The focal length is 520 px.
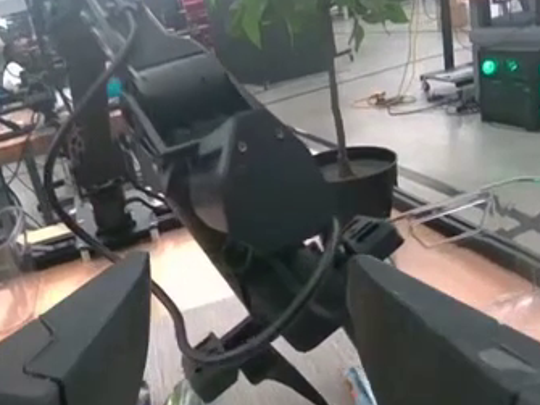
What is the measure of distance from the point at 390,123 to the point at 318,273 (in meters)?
4.004

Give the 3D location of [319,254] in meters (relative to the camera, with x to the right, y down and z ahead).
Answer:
(0.028, 0.030, 0.318)

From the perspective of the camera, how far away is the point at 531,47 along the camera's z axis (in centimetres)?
330.5

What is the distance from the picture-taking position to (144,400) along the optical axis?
17.38 inches

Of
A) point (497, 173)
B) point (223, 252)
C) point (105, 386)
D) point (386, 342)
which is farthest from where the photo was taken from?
point (497, 173)

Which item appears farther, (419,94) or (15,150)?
(419,94)

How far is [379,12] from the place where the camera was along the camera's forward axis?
51.6 cm

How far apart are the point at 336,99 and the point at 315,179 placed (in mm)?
333

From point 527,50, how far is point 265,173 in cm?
348.5

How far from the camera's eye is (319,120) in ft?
13.148

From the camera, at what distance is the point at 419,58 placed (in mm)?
4799

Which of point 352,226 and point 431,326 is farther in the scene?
point 352,226

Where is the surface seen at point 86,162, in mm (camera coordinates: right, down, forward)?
(-254, -56, 696)

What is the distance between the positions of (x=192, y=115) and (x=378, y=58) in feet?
16.424

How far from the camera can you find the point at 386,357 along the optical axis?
0.093 m

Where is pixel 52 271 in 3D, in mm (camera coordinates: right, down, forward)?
(-317, 101, 729)

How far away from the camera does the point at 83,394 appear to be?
6.0cm

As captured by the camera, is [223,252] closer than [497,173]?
Yes

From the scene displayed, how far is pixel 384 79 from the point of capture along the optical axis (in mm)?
4685

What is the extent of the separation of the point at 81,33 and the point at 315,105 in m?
3.999

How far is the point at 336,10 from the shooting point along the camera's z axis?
0.513 m

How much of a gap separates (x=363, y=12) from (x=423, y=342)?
1.561 ft

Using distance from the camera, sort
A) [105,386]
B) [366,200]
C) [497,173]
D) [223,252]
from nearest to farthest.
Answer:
1. [105,386]
2. [223,252]
3. [366,200]
4. [497,173]
